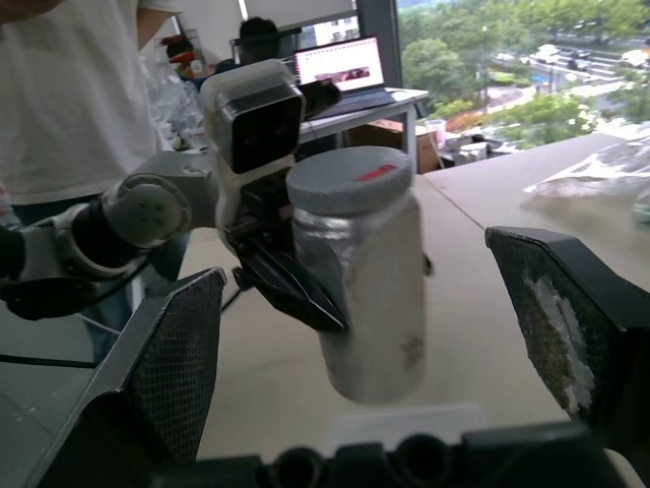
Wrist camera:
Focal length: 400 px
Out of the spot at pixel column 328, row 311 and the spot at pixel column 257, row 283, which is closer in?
spot at pixel column 328, row 311
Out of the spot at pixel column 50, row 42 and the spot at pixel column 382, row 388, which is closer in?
spot at pixel column 382, row 388
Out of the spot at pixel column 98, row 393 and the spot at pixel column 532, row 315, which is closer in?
spot at pixel column 98, row 393
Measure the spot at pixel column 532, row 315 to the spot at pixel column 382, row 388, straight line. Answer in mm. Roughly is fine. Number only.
124
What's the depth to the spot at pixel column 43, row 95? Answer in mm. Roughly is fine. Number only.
873
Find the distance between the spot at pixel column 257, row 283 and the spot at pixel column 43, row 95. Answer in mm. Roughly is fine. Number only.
954
